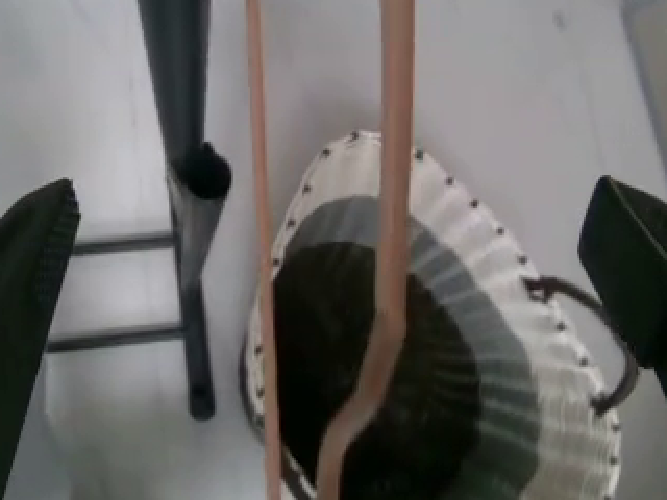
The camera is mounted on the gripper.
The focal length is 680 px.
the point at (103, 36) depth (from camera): 40 in
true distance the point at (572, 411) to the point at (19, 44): 36 in
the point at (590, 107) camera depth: 50 in
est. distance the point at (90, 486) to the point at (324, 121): 26 in
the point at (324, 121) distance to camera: 44 in
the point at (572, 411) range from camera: 30 in
